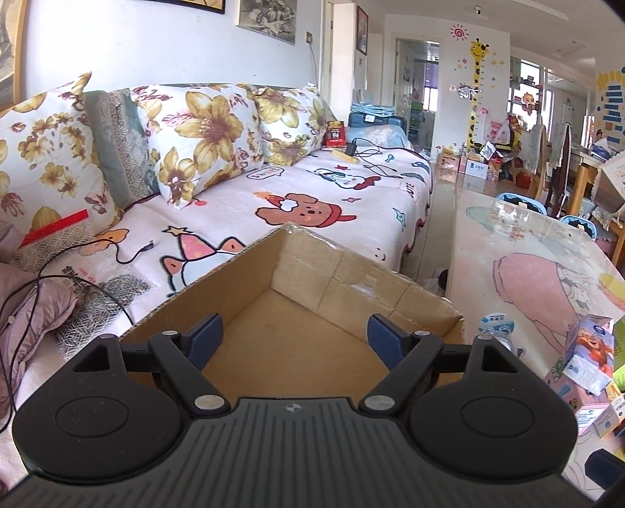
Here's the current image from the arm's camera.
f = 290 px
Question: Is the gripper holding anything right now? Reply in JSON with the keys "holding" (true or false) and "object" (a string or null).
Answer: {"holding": false, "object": null}

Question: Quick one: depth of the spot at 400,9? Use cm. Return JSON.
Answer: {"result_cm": 258.6}

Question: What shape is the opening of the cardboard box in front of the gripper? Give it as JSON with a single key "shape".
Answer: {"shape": "rectangular"}

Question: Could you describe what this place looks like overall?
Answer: It is a bright, lived-in home with a sofa along the left wall, covered in a cartoon-print cloth and scattered with floral cushions. An empty open cardboard box sits in front of the gripper, and a table with a cartoon-patterned cover and some small packages is on the right. Farther back there are chairs, assorted household clutter and a giraffe decoration on the white wall.

